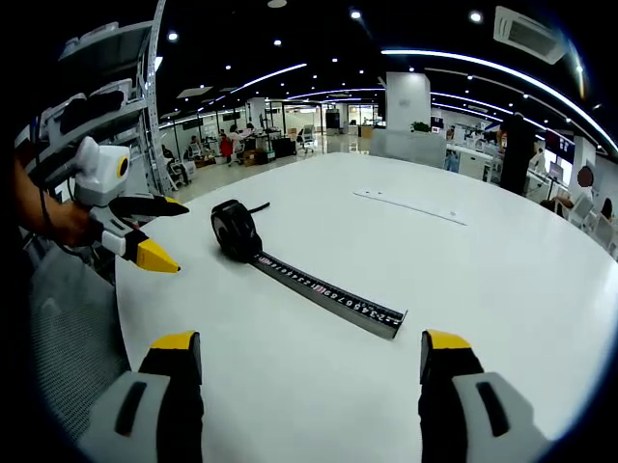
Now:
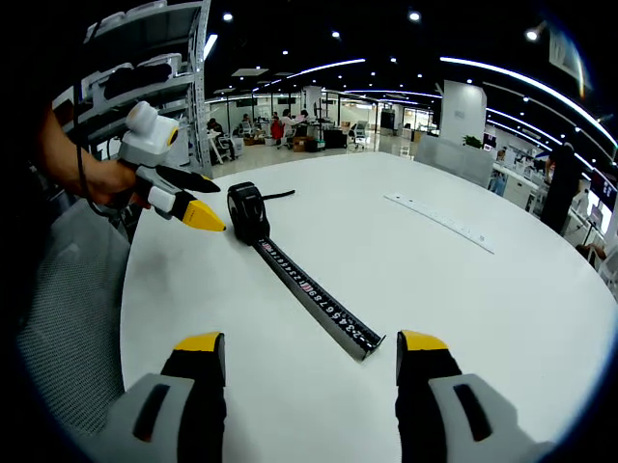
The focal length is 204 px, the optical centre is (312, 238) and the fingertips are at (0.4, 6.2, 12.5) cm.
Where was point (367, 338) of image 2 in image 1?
[392, 317]
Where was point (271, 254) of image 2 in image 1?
[272, 266]
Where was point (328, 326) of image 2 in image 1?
[351, 317]
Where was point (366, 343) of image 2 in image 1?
[392, 322]
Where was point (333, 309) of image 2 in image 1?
[352, 301]
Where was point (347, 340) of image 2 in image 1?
[373, 324]
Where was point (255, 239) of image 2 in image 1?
[250, 256]
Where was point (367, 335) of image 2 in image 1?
[391, 315]
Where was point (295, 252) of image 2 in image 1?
[293, 260]
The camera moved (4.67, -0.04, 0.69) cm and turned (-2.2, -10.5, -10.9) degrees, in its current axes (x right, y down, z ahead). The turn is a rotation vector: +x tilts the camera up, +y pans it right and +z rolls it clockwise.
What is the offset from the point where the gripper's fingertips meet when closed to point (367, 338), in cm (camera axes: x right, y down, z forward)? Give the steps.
In image 1: (392, 317)
Lens distortion: large, but it has little effect on this depth
Corrected for the turn = (392, 317) rotated by (2.2, 10.5, 10.9) degrees = (419, 333)
Disparity in x = 419 - 367 = 52 px
Pixels from centre = 419 - 312 = 107 px
Depth = (focal length · move right - pixels from centre · move ahead) / disparity = (204 · 4.67 - 107 · 0.69) / 52 = (952.68 - 73.83) / 52 = 878.85 / 52 = 16.9 cm
Right of the camera ≈ 5.1 cm
Down from the camera ≈ 9.3 cm
From the fingertips = (right, down, depth) - fingertips = (5.1, 9.3, 16.9) - (0.4, 6.2, 12.5) = (4.7, 3.1, 4.4) cm
Between the fingers? no
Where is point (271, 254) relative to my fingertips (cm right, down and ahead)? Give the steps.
In image 1: (272, 266)
Lens distortion: small
Corrected for the turn = (272, 266) rotated by (2.2, 10.5, 10.9) degrees = (306, 253)
Disparity in x = 306 - 271 = 35 px
Pixels from centre = 306 - 312 = -6 px
Depth = (focal length · move right - pixels from centre · move ahead) / disparity = (204 · 4.67 - (-6) · 0.69) / 35 = (952.68 - (-4.14)) / 35 = 956.82 / 35 = 27.3 cm
Right of the camera = (x - centre x) · depth / focal length = (271 - 312) · 27.3 / 204 = -5.5 cm
Down from the camera = (y - centre y) · depth / focal length = (254 - 238) · 27.3 / 204 = 2.1 cm
From the fingertips = (right, down, depth) - fingertips = (-5.5, 2.1, 27.3) - (0.4, 6.2, 12.5) = (-5.9, -4.1, 14.8) cm
Between the fingers? no
